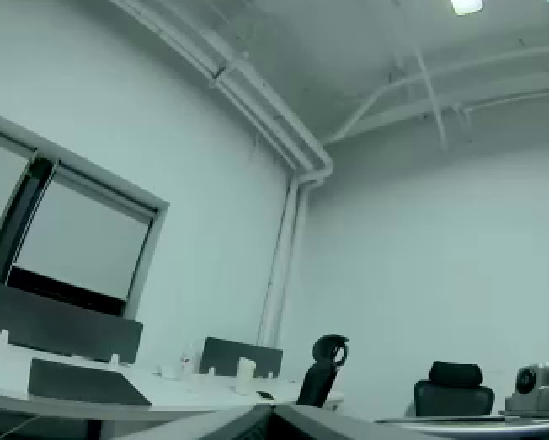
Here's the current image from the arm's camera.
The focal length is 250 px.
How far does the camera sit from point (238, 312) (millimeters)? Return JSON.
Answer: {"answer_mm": 1831}
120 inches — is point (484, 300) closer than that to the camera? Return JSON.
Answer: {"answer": true}
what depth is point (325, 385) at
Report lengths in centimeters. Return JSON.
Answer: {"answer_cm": 112.0}
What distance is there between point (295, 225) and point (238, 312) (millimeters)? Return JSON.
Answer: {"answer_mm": 1104}
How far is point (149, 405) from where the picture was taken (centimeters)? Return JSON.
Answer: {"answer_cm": 63.5}
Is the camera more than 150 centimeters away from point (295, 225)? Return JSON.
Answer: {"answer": true}
